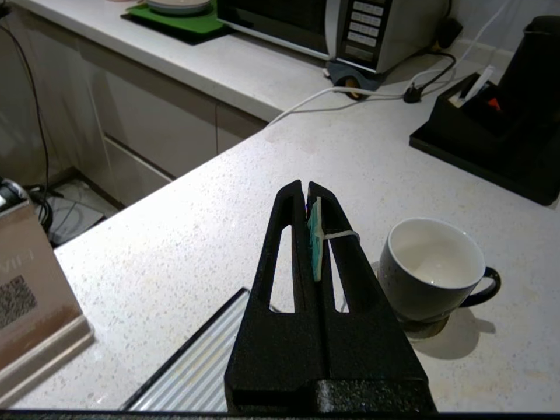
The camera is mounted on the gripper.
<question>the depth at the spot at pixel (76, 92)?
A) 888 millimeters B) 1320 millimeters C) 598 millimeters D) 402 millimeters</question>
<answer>B) 1320 millimeters</answer>
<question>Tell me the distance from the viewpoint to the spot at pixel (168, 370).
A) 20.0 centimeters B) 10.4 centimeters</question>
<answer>A) 20.0 centimeters</answer>
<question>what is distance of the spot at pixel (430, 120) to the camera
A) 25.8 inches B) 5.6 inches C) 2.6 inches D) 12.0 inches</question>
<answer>A) 25.8 inches</answer>
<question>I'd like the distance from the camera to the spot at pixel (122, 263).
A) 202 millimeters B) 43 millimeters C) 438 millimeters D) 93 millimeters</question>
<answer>C) 438 millimeters</answer>
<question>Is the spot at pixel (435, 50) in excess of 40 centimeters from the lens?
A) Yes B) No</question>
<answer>A) Yes</answer>
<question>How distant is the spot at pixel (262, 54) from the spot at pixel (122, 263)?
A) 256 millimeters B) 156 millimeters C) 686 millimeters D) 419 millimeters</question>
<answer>C) 686 millimeters</answer>
